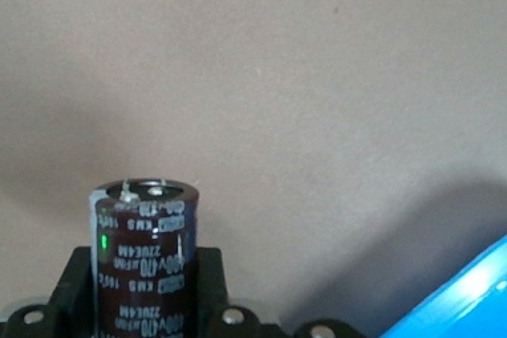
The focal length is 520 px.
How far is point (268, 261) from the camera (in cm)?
21.7
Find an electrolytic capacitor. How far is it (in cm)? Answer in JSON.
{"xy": [142, 218], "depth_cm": 12.6}
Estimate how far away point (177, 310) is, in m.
0.132
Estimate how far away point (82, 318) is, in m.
0.136
